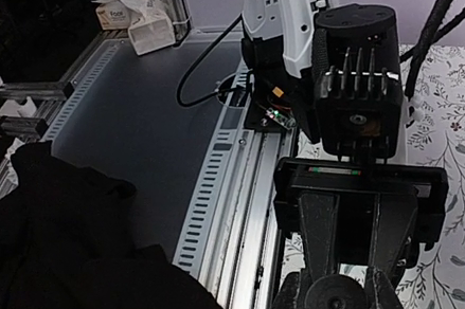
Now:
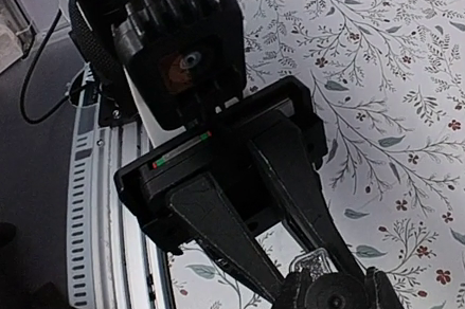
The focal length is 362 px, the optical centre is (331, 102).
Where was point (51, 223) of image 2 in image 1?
[174, 196]
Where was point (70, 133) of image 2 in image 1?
[213, 125]
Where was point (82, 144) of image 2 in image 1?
[223, 138]
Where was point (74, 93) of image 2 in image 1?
[222, 92]
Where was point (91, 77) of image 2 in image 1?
[242, 83]
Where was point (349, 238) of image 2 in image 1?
[448, 280]
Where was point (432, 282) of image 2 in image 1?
out of view
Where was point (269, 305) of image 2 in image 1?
out of view
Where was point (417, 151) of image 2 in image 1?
out of view
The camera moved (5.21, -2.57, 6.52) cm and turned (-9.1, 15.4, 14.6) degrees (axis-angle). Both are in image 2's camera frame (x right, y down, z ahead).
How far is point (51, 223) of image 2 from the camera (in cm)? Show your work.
Match in image 1: (174, 196)
Lens distortion: too large to triangulate
Depth by eye ≈ 34.7 cm
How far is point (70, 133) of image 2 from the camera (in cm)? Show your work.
Match in image 1: (213, 125)
Lens distortion: too large to triangulate
Depth by eye ≈ 43.2 cm
